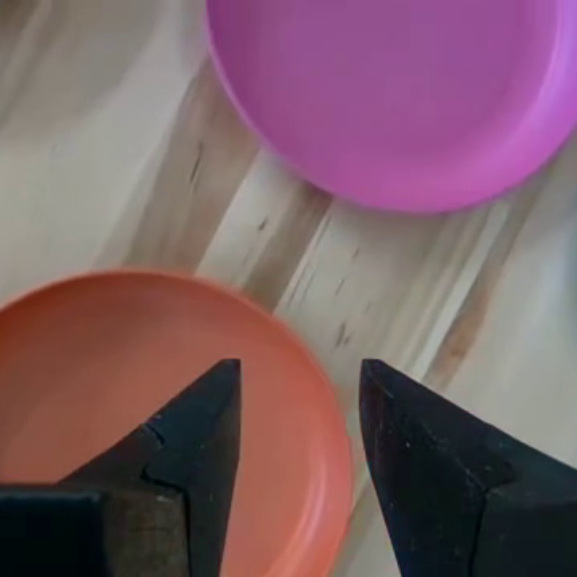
Q1. does the gripper's pointing line pass within 5 centimetres of the orange plate @ <76, 361>
A1. Nope

Q2. how much to nudge the hand left or right for the pink plate @ <414, 96>
A2. Right: 6.7 centimetres

Q3. How far is the pink plate @ <414, 96> from where the picture was taken?
A3. 26.0 centimetres

